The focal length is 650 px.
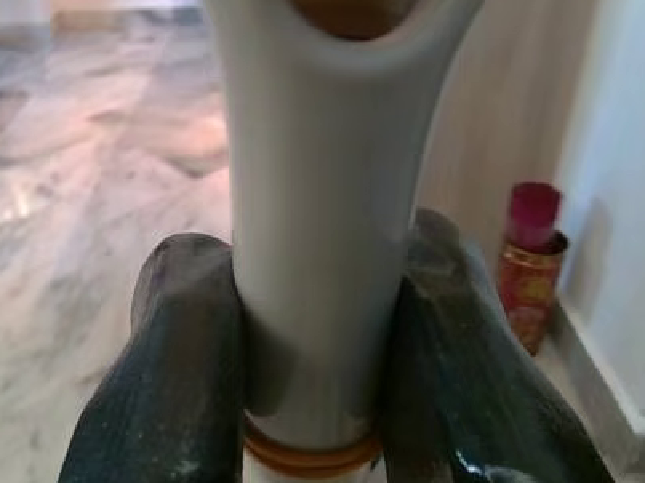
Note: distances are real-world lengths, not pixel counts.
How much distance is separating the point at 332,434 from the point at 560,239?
1.104 metres

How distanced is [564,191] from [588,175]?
93mm

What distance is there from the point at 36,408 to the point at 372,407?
1154 mm

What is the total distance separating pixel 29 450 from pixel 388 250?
1.119 m

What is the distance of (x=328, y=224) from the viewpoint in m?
0.067

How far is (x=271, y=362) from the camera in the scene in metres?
0.082

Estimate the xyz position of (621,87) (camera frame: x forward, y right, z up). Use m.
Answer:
(1.020, 0.445, 0.232)

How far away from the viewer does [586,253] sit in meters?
1.138

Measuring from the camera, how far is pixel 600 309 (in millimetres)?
1092

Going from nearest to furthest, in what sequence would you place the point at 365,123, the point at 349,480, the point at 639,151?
the point at 365,123
the point at 349,480
the point at 639,151

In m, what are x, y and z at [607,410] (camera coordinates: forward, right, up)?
(1.053, 0.433, -0.258)

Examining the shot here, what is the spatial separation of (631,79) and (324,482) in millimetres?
1035

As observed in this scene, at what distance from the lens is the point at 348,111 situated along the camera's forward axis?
62 mm

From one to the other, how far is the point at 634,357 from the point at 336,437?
1.023 meters

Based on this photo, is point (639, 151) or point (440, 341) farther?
point (639, 151)

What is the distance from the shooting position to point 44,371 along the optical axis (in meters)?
1.166

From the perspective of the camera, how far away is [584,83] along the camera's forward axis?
113.1cm

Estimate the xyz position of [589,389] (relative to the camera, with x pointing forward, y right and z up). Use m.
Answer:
(1.109, 0.429, -0.239)

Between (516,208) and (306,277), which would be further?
(516,208)

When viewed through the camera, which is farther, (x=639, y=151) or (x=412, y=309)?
(x=639, y=151)

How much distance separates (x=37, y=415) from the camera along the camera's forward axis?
1085mm

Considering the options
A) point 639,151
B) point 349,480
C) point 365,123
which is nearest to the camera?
point 365,123

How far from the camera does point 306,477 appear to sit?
0.306 ft
